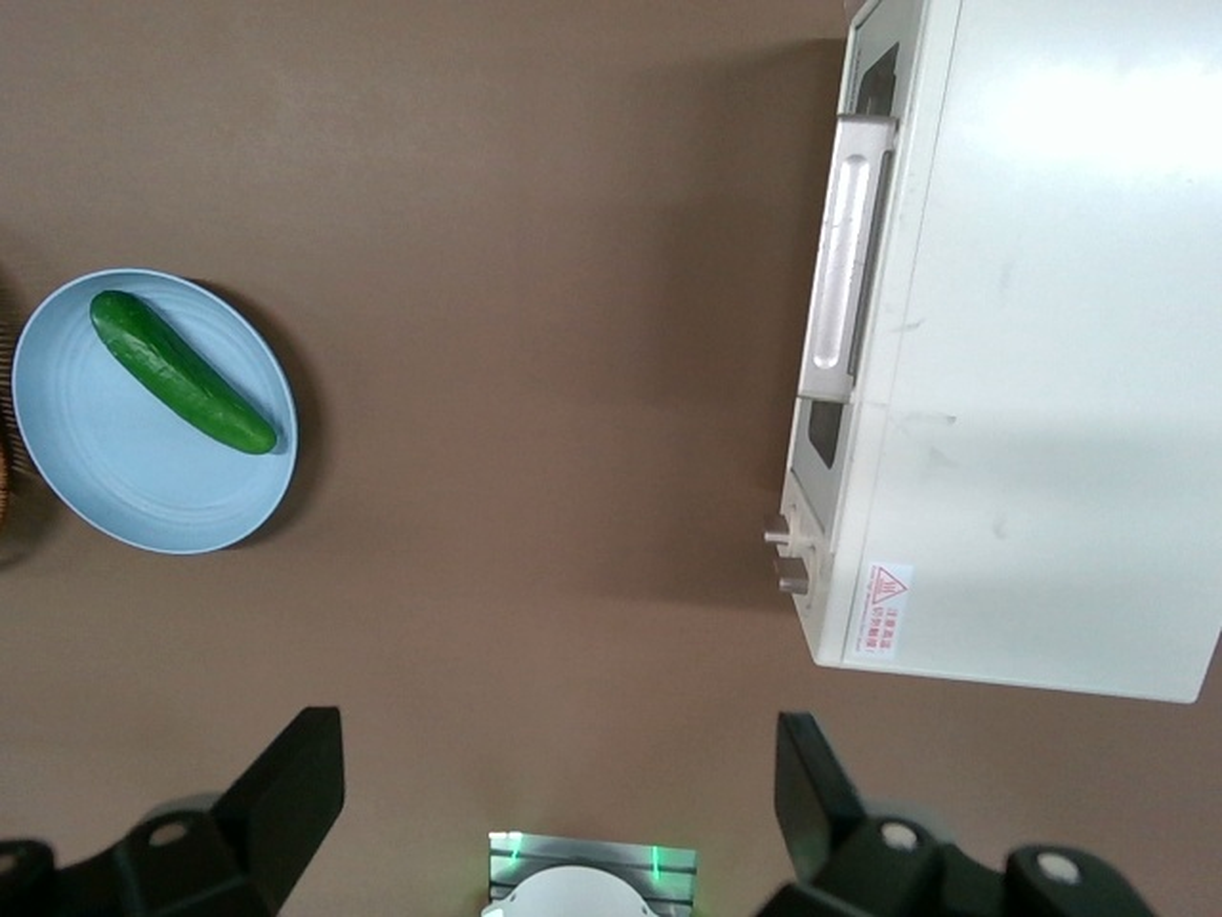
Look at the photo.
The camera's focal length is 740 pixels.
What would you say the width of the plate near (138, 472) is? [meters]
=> 0.223
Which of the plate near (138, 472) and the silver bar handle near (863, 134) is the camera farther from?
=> plate
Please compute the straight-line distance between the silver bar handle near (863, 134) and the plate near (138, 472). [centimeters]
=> 59.2
